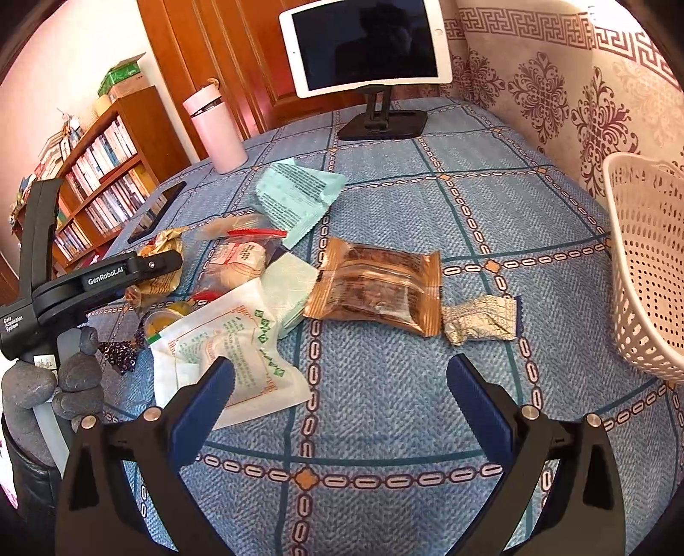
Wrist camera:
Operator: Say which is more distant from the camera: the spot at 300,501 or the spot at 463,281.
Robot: The spot at 463,281.
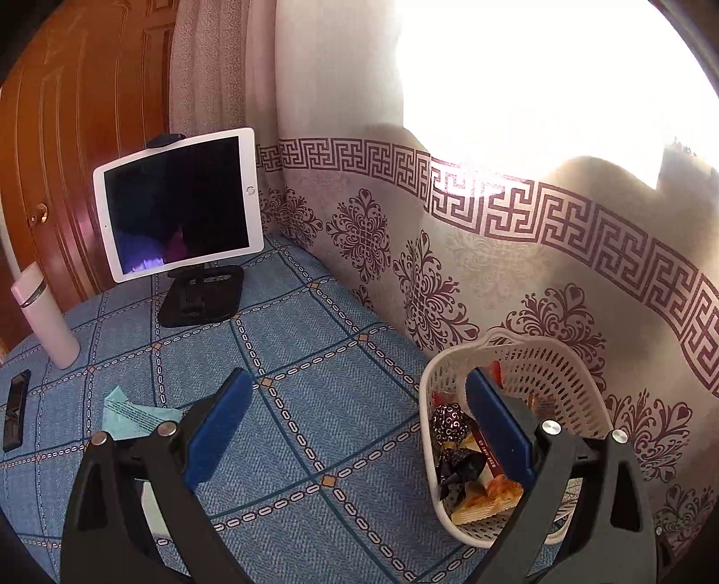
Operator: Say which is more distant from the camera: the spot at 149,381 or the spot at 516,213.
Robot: The spot at 149,381.
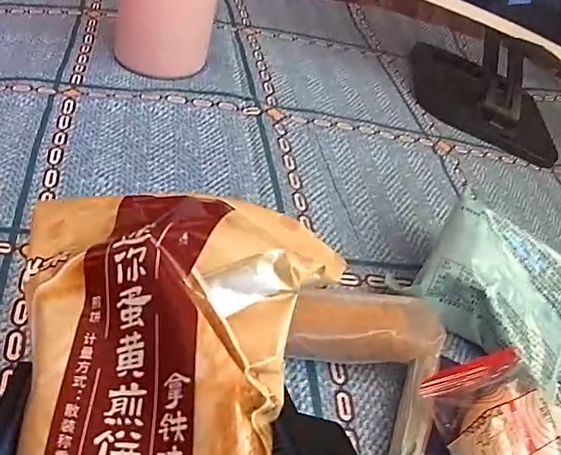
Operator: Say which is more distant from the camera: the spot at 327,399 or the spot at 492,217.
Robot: The spot at 492,217.
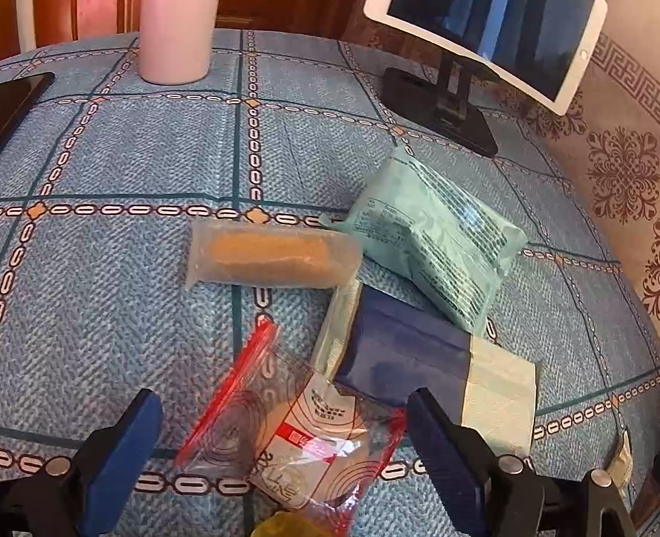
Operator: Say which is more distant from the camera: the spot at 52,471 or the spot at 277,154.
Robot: The spot at 277,154.
